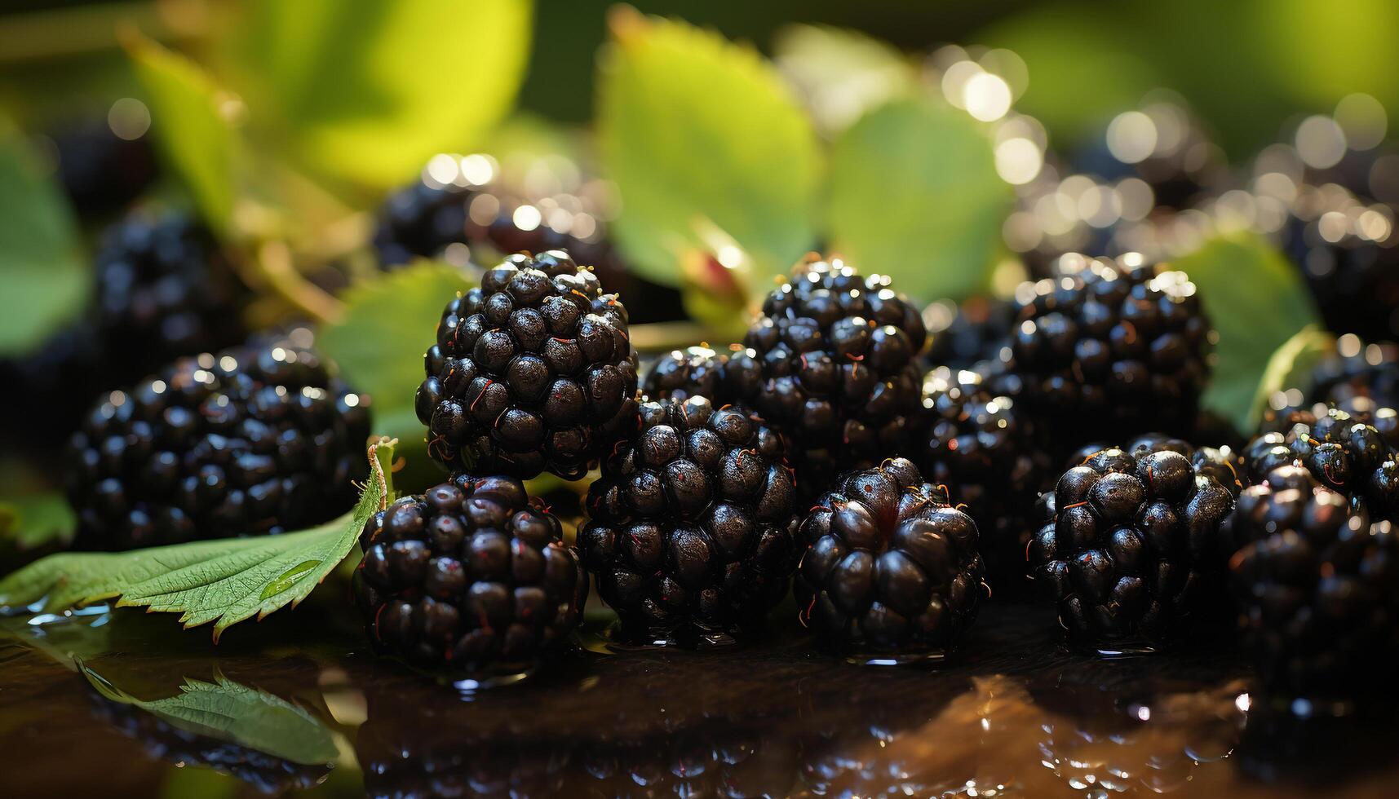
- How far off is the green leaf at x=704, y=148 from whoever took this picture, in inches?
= 6.7
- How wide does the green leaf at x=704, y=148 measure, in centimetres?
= 2.5
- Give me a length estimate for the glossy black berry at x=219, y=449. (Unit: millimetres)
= 29
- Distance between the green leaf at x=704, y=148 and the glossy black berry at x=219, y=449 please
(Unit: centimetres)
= 6.2
